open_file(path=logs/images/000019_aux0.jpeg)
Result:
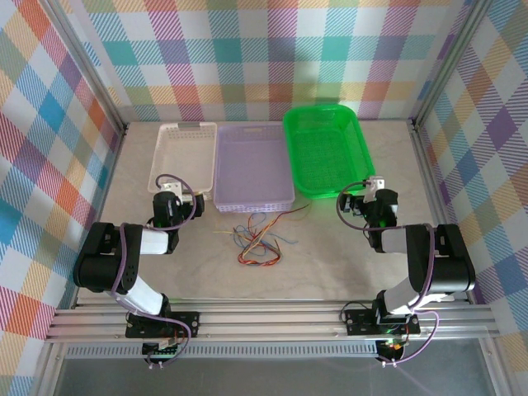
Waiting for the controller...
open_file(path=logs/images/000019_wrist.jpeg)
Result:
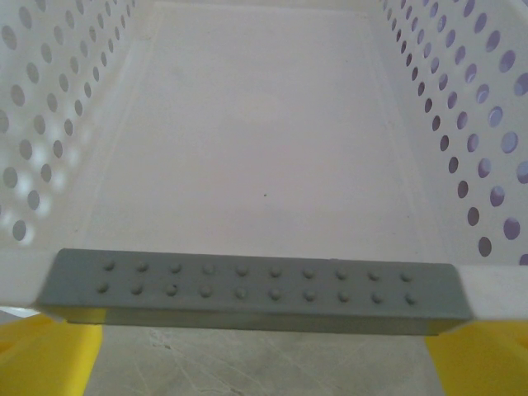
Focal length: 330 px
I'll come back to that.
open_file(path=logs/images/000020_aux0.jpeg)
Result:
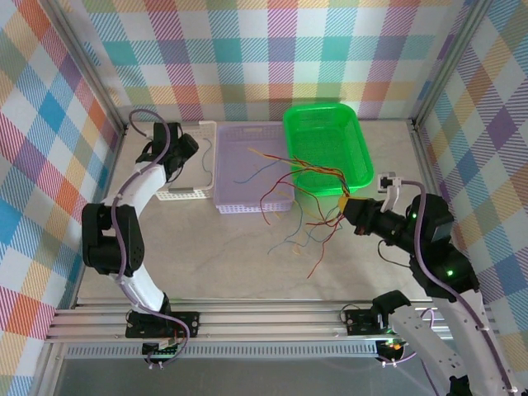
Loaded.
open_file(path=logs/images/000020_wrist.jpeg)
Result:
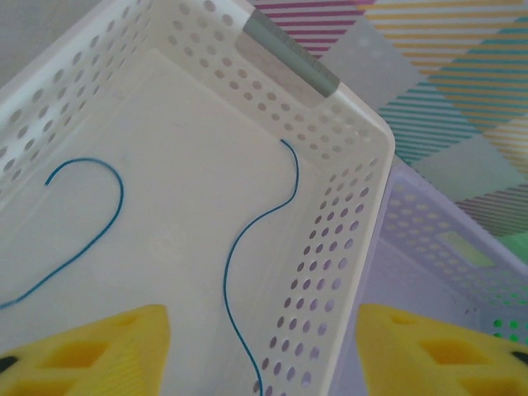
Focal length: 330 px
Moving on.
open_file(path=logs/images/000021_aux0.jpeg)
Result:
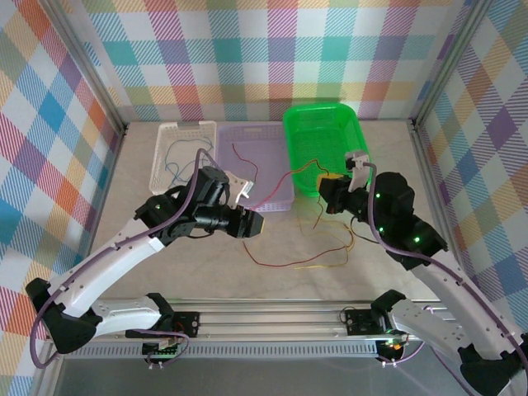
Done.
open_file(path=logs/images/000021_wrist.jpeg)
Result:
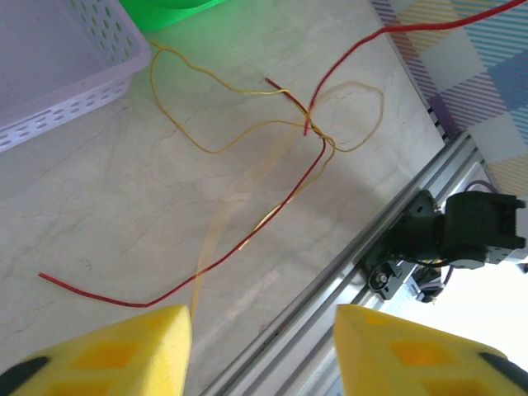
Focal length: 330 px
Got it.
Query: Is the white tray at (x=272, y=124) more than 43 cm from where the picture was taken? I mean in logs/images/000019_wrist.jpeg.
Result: No
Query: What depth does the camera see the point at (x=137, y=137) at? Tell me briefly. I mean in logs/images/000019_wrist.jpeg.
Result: Roughly 18.7 cm from the viewpoint.
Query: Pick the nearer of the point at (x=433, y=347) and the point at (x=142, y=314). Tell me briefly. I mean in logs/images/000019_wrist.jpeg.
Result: The point at (x=142, y=314), I think.
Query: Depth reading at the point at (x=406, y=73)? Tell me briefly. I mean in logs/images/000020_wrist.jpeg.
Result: 31.6 cm, roughly.
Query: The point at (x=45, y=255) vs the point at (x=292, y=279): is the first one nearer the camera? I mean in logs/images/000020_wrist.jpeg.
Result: Yes
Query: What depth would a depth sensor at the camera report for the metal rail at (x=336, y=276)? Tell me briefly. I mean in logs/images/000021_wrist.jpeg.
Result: Estimated at 41.9 cm.
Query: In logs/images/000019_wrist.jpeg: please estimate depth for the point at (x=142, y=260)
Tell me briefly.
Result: It's 6.5 cm away.
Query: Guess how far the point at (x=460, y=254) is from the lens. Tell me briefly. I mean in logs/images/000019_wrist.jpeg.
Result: Maybe 15.1 cm.
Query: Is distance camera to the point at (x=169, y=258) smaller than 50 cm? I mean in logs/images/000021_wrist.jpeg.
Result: Yes
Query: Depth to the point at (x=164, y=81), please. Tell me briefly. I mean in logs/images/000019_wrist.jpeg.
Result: Roughly 21.7 cm from the viewpoint.
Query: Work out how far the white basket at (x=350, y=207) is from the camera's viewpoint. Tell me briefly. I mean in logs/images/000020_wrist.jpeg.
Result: I'd say 24.6 cm.
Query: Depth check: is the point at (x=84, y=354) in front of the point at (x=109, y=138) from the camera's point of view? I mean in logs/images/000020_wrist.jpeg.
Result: Yes
